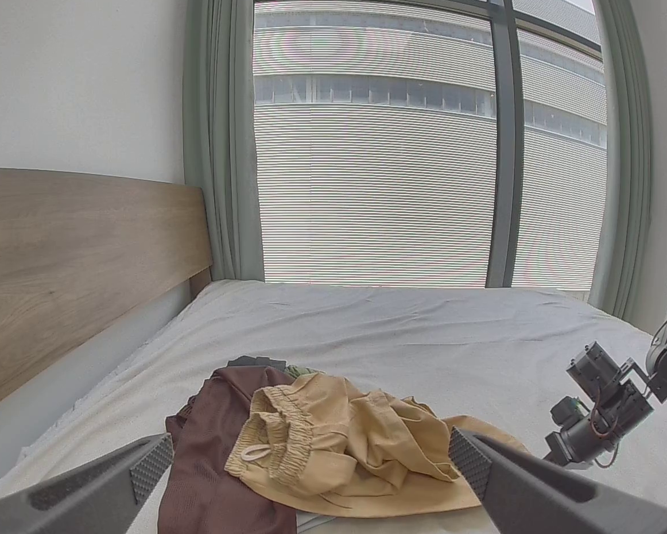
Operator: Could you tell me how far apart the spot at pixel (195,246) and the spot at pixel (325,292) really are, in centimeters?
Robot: 62.0
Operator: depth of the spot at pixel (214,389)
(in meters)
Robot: 0.501
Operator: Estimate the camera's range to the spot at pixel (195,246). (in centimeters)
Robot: 123.4
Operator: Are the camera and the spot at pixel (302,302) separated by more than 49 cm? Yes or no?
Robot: yes
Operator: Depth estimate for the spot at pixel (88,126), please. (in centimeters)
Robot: 61.0
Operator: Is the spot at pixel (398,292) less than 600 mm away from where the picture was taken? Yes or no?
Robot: no
